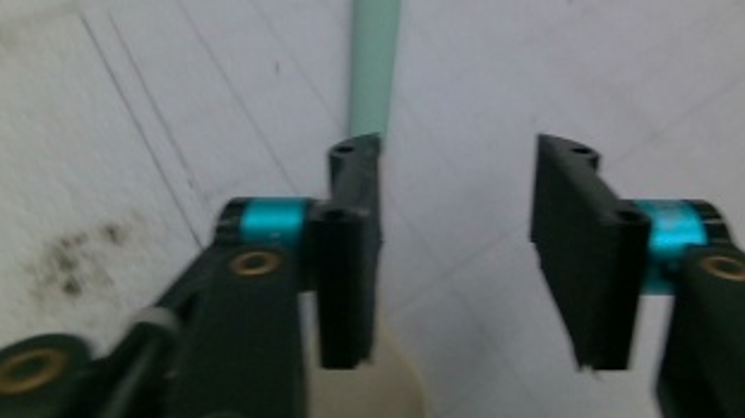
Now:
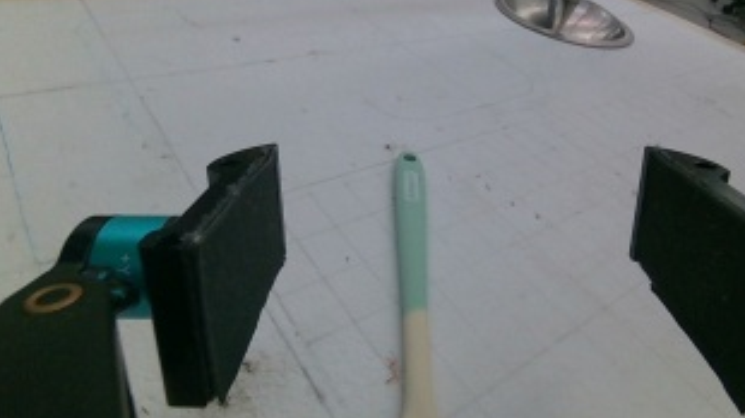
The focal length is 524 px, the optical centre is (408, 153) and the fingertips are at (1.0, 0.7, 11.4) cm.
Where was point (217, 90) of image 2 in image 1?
out of view
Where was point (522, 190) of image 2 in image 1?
out of view
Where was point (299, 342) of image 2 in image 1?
[192, 195]
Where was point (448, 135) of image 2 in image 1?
out of view
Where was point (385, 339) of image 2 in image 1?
[321, 187]
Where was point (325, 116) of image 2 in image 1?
out of view
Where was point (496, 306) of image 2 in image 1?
[492, 133]
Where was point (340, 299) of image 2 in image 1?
[259, 129]
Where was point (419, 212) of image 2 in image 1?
out of view
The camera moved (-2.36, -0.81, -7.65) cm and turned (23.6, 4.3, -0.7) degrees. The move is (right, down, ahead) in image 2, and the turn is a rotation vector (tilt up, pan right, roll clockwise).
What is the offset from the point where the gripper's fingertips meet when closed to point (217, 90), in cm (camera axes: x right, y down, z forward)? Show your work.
In image 1: out of view, so can't triangulate
Depth by eye: about 31.2 cm
Right of the camera = (x - centre x) * depth / focal length = (217 - 408) * 31.2 / 524 = -11.4 cm
Down from the camera = (y - centre y) * depth / focal length = (90 - 153) * 31.2 / 524 = -3.8 cm
Offset = (right, down, depth) - fingertips = (-11.4, -3.8, 31.2) - (1.0, 0.7, 11.4) = (-12.4, -4.5, 19.8) cm
Would closing now pinch that exact spot? no
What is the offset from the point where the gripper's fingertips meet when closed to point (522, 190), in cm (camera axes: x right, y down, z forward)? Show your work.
In image 1: out of view, so can't triangulate
Depth by eye: about 28.5 cm
Right of the camera = (x - centre x) * depth / focal length = (522 - 408) * 28.5 / 524 = 6.2 cm
Down from the camera = (y - centre y) * depth / focal length = (190 - 153) * 28.5 / 524 = 2.0 cm
Offset = (right, down, depth) - fingertips = (6.2, 2.0, 28.5) - (1.0, 0.7, 11.4) = (5.2, 1.3, 17.1) cm
Would closing now pinch that exact spot? no
